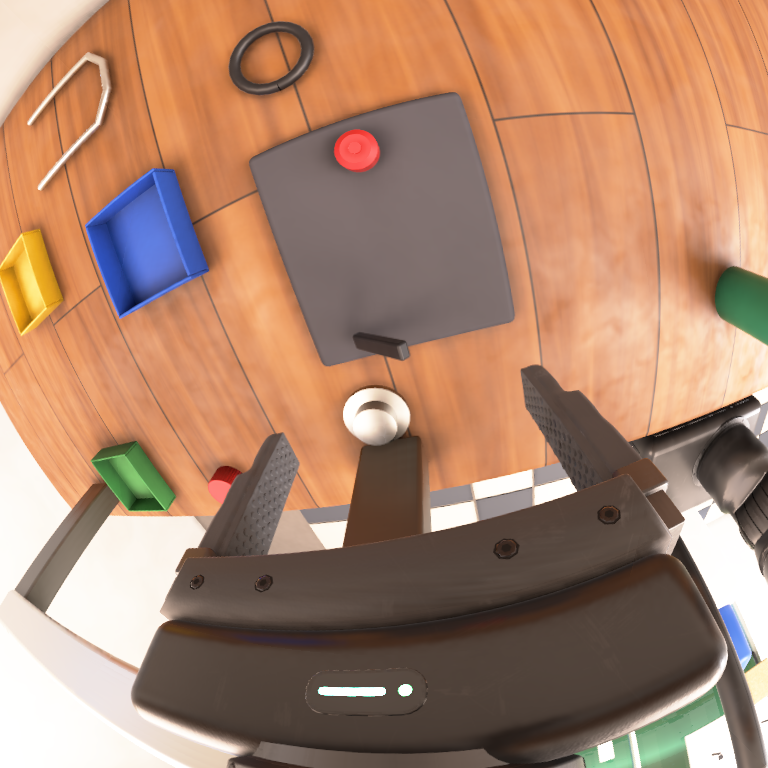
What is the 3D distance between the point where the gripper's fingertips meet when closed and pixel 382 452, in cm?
16.3

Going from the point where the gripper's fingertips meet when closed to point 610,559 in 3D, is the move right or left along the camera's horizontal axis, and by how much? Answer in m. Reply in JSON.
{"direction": "right", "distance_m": 0.029}

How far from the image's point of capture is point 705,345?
250 millimetres

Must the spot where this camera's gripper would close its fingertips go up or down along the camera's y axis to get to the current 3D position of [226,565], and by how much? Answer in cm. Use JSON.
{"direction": "down", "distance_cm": 2.8}

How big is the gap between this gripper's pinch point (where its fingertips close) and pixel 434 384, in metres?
0.147

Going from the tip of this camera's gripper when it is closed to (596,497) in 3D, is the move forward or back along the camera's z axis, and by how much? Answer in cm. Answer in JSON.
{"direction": "back", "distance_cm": 9.7}

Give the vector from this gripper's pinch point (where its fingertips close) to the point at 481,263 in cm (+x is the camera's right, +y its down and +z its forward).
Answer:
(6.1, -10.2, 7.6)

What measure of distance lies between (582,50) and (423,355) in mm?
300

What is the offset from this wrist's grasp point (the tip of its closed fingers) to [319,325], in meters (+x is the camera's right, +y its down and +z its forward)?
(-0.058, -0.062, 0.107)

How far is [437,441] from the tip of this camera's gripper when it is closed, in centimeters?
18.0

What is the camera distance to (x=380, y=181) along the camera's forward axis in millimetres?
207

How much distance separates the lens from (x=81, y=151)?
7.64 inches

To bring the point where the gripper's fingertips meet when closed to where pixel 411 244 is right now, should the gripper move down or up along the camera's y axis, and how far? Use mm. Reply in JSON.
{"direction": "up", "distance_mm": 114}

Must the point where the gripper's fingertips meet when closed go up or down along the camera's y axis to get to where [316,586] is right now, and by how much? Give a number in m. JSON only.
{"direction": "down", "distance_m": 0.024}

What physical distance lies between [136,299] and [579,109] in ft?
1.379

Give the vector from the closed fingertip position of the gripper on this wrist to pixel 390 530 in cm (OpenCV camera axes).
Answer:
(-0.4, 8.6, 7.4)

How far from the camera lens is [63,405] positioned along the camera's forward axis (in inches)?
13.81

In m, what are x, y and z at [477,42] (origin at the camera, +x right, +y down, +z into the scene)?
(0.069, -0.250, 0.158)

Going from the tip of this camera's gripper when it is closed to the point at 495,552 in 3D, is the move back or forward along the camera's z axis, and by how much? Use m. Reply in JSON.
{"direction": "back", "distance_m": 0.099}

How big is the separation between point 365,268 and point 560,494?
178.7 centimetres
